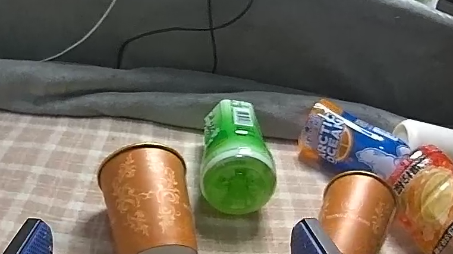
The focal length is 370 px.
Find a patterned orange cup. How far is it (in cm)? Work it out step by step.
Location: (141, 179)
Edge pixels: (108, 217), (190, 205)
Apparent span = sqrt((190 - 108)^2 + (217 - 205)^2) = 83 px
Real span: about 5.7 cm
Depth = focal length * real span / apparent span = 370 * 5.7 / 83 = 25.4 cm
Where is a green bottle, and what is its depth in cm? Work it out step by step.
Location: (236, 181)
Edge pixels: (203, 156), (271, 156)
Apparent span = 271 - 203 = 68 px
Real span: about 5.8 cm
Depth = focal length * real span / apparent span = 370 * 5.8 / 68 = 31.6 cm
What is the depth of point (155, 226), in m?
0.227
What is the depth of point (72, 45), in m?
0.436
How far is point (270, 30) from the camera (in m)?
0.423
